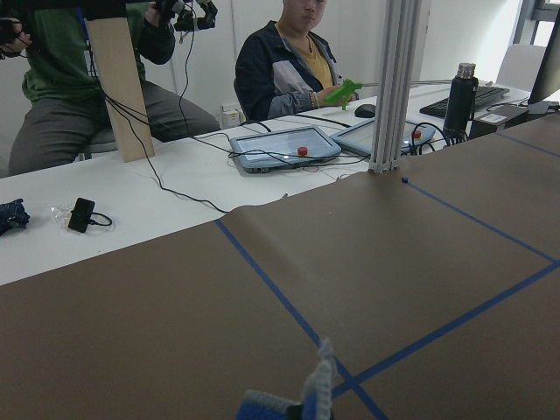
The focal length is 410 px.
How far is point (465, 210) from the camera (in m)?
0.76
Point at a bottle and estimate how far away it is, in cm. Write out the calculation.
Pixel: (459, 111)
Edge pixels: (448, 101), (473, 106)
Size in pixels = √((473 − 448)² + (106 − 101)²) = 25 px
True size ≈ 7.8 cm
Depth = focal length × true size / size in pixels = 410 × 7.8 / 25 = 127.9 cm
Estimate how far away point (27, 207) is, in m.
1.01
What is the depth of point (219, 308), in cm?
56.1
